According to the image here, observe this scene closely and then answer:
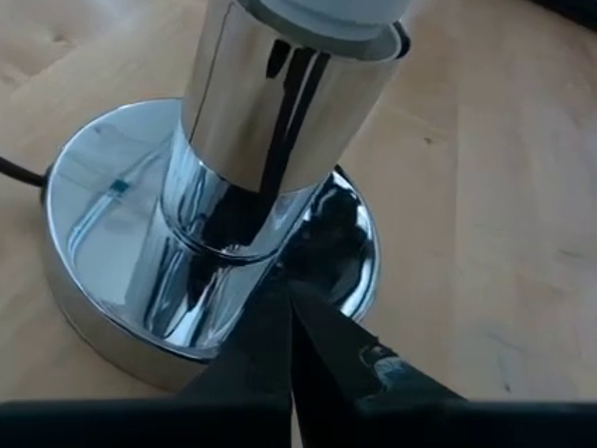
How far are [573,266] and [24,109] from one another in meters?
0.236

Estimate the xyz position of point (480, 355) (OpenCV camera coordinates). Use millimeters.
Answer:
(61, 45, 162)

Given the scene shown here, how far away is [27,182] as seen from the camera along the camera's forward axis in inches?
4.98

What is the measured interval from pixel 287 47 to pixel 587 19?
0.542m

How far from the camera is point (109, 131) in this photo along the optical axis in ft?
0.440

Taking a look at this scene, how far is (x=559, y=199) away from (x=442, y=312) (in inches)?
4.91

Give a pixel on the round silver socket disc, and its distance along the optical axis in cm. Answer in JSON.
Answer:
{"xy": [110, 196], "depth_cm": 12.0}

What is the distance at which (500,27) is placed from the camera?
0.405 m

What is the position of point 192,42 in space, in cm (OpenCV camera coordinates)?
(-5.2, -8.9, 22.0)

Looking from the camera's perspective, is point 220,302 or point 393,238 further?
point 393,238

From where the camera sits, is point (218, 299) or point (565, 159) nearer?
point (218, 299)

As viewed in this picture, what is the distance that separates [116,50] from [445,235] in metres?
0.163

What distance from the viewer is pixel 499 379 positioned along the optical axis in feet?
0.518

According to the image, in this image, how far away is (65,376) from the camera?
0.104 m

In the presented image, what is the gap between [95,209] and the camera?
11.6 cm

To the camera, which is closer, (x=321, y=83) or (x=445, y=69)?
(x=321, y=83)

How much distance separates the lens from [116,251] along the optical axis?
0.363 ft

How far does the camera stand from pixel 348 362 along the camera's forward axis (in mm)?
69
